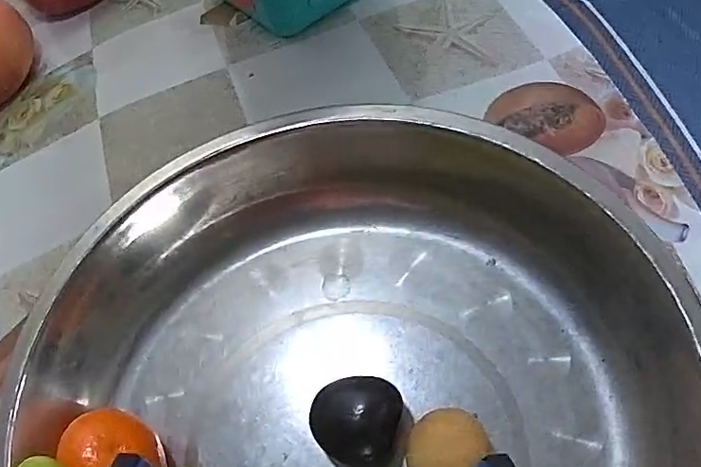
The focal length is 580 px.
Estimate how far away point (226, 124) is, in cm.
24.2
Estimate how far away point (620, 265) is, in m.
0.164
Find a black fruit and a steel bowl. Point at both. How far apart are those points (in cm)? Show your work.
Black fruit: pixel (356, 413), depth: about 16.8 cm
Steel bowl: pixel (424, 250), depth: about 20.3 cm
Gap in the image plane: about 5.8 cm
Depth gap = 20.3 - 16.8 = 3.5 cm
Straight-line distance = sqrt(gap in the image plane^2 + depth gap^2) = sqrt(5.8^2 + 3.5^2) = 6.8 cm
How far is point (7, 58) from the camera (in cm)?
25.7
